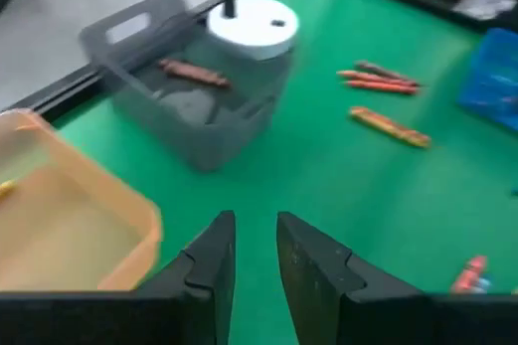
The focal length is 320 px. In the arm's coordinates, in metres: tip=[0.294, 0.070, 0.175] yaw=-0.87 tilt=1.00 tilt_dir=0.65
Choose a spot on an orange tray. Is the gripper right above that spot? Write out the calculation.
Orange tray: pixel (25, 216)
Where the gripper would land: (224, 331)
Gap right in the image ≈ -0.187 m
Gap up in the image ≈ 0.093 m
Image right, in the arm's axes = (cos(yaw), sin(yaw)) = (cos(-0.87), sin(-0.87)) = (0.645, -0.764)
Image up, in the arm's axes = (-sin(yaw), cos(yaw)) = (0.764, 0.645)
Move = gap right × image right + gap up × image up = -0.187 × (0.645, -0.764) + 0.093 × (0.764, 0.645) = (-0.050, 0.203) m
Goal = tip + move = (0.294, 0.070) + (-0.050, 0.203) = (0.244, 0.273) m
Length of the move = √((-0.050)² + 0.203²) = 0.209 m
Lined up (within 0.02 m)? 0.209 ≥ 0.02, so no
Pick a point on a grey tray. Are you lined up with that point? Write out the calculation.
Grey tray: pixel (190, 77)
Where the gripper would land: (224, 331)
Gap right in the image ≈ -0.047 m
Gap up in the image ≈ 0.291 m
Image right, in the arm's axes = (cos(yaw), sin(yaw)) = (cos(-0.87), sin(-0.87)) = (0.645, -0.764)
Image up, in the arm's axes = (-sin(yaw), cos(yaw)) = (0.764, 0.645)
Move = gap right × image right + gap up × image up = -0.047 × (0.645, -0.764) + 0.291 × (0.764, 0.645) = (0.192, 0.224) m
Goal = tip + move = (0.294, 0.070) + (0.192, 0.224) = (0.486, 0.294) m
Length of the move = √(0.192² + 0.224²) = 0.295 m
Lined up (within 0.02 m)? 0.295 ≥ 0.02, so no
